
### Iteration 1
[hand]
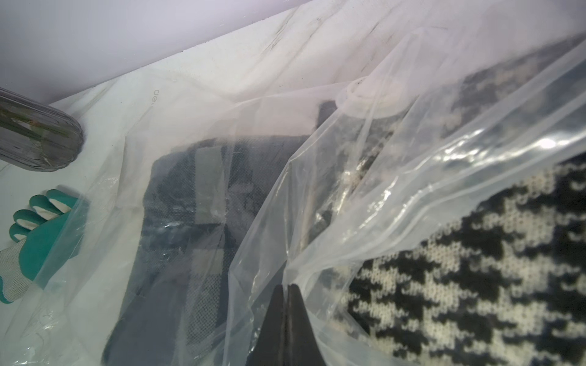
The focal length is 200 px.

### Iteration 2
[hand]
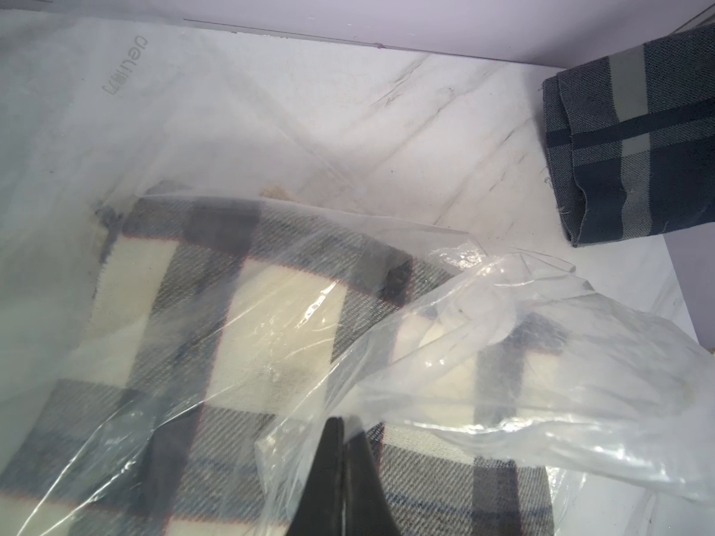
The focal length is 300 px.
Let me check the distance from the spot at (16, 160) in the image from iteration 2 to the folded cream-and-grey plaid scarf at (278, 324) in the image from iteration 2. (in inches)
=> 9.5
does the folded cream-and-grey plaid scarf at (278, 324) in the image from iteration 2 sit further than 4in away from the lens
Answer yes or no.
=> yes

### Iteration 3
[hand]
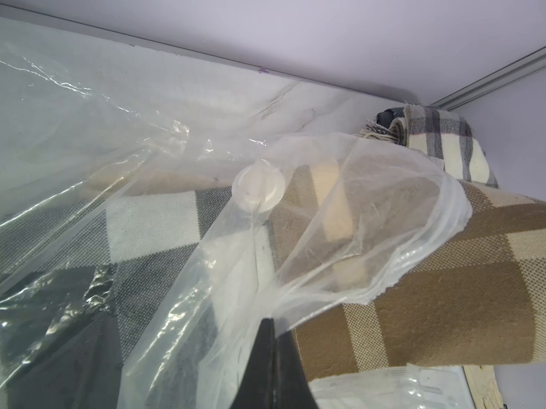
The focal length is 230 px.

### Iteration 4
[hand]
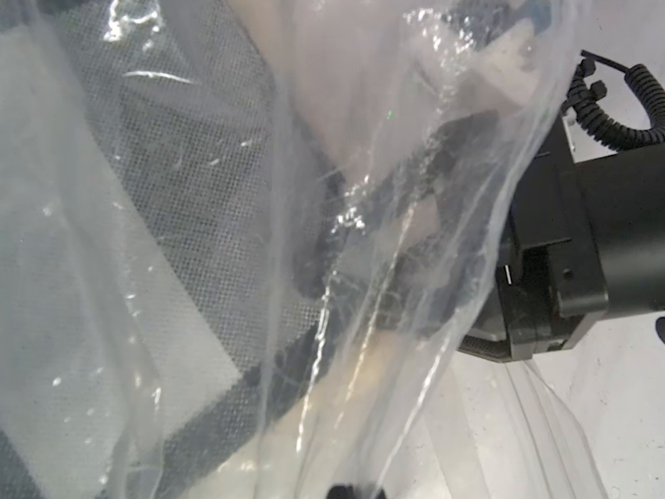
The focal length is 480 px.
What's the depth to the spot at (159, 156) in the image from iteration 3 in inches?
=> 10.6
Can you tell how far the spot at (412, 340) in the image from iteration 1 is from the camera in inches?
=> 5.1
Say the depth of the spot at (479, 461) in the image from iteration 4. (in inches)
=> 10.7
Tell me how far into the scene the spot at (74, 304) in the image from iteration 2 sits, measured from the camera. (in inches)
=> 8.7
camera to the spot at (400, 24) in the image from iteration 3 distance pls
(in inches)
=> 12.4
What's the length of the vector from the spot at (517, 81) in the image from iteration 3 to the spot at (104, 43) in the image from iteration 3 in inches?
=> 31.8
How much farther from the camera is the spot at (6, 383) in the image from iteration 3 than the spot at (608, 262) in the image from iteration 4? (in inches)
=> 1.0
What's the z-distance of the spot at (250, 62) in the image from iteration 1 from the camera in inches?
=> 15.0
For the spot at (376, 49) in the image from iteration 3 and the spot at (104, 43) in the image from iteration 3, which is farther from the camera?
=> spot at (376, 49) in the image from iteration 3
